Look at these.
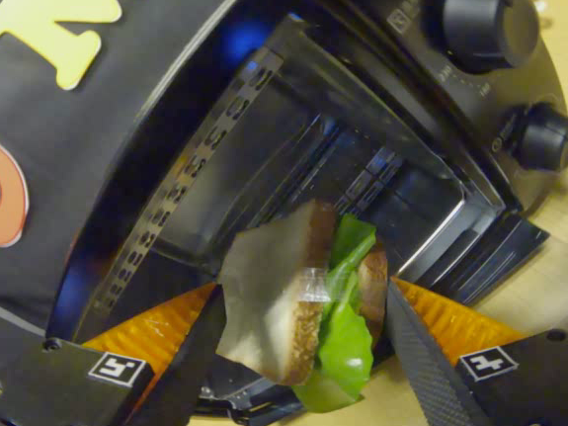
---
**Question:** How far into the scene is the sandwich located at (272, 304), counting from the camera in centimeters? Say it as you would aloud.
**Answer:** fourteen centimetres

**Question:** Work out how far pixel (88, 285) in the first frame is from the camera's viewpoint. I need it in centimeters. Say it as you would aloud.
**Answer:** eleven centimetres

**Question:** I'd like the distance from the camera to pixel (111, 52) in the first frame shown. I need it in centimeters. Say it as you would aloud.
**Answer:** forty-one centimetres

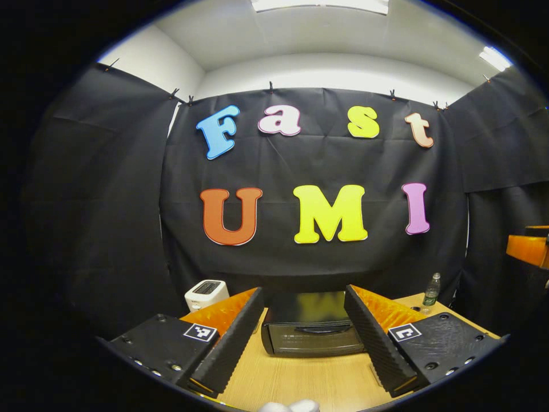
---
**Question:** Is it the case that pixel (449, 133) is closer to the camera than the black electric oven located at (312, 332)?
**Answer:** no

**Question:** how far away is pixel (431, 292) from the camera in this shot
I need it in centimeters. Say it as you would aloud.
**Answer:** thirty-eight centimetres

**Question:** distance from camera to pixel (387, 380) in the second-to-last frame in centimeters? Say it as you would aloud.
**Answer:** nineteen centimetres

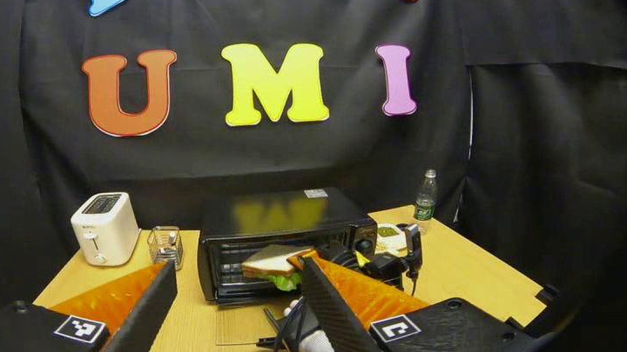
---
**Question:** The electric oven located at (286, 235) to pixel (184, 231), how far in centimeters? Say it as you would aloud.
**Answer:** forty-two centimetres

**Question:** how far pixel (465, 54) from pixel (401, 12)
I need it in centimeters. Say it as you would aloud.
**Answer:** thirty-one centimetres

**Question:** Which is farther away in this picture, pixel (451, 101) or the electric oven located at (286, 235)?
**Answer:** pixel (451, 101)

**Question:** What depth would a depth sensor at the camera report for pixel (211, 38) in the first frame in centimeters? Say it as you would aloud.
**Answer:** six centimetres

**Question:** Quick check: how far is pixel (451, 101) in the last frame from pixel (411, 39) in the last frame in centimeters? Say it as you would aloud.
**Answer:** thirty centimetres

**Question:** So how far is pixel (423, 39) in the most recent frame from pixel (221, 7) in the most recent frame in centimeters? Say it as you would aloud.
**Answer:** seventy-two centimetres

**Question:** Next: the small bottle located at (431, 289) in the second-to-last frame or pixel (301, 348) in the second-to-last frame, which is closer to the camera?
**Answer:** pixel (301, 348) in the second-to-last frame

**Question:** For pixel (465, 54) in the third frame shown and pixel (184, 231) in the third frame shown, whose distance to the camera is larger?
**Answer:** pixel (465, 54) in the third frame shown

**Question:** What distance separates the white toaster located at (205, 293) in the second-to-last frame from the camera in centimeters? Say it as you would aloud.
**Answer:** fifty-three centimetres

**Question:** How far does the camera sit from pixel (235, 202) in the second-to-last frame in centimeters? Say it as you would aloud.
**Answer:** eighty centimetres

